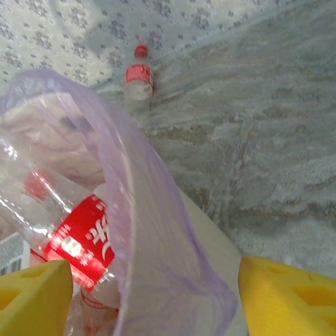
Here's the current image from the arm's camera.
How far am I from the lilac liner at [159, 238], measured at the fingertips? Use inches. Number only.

1.3

